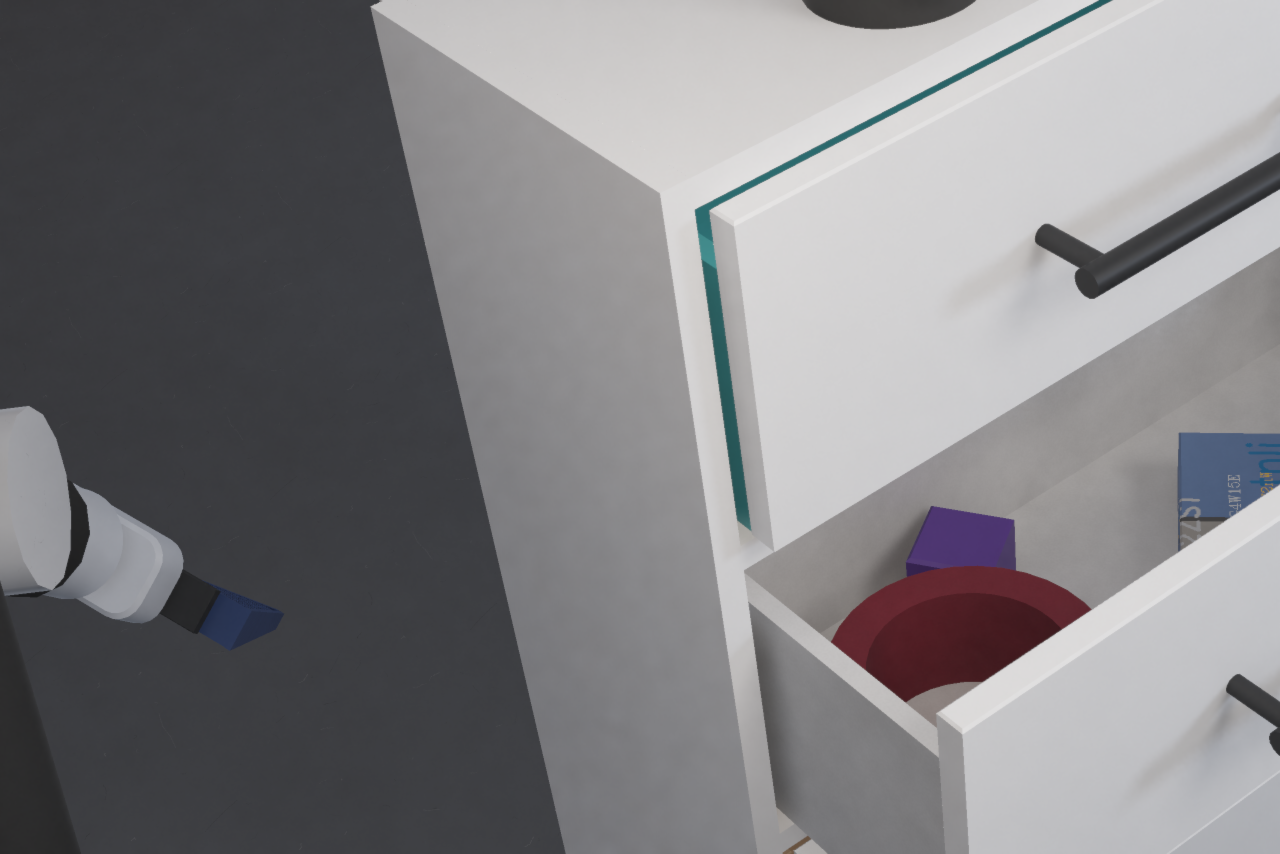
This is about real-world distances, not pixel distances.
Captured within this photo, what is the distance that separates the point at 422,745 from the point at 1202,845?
0.483m

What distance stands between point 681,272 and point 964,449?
0.901 feet

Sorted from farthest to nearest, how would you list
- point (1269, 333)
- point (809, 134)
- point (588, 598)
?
point (1269, 333)
point (588, 598)
point (809, 134)

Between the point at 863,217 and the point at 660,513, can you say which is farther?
the point at 660,513

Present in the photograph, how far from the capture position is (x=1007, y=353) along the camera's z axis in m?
0.751

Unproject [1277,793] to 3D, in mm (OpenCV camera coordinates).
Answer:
(296, 170, 1028)

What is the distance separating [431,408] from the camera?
61.10 inches

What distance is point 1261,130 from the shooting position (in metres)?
0.779

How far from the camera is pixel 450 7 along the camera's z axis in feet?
2.444

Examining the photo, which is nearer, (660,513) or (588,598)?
(660,513)

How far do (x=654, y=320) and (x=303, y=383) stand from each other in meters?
0.947

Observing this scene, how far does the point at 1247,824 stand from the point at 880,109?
49.2 cm

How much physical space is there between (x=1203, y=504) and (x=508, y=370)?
29.1 centimetres

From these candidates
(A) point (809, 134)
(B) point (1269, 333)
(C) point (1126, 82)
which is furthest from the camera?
(B) point (1269, 333)

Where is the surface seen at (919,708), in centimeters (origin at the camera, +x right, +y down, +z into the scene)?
(10.9, 10.9, 85.9)

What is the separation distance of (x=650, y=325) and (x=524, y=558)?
0.725ft

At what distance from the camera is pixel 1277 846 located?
1054 millimetres

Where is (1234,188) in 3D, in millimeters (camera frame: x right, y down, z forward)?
(196, -79, 730)

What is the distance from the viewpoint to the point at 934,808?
720 mm

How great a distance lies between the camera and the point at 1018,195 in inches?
28.20

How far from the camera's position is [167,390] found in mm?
1610

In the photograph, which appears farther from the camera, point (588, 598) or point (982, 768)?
point (588, 598)

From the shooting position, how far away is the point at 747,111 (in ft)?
2.192
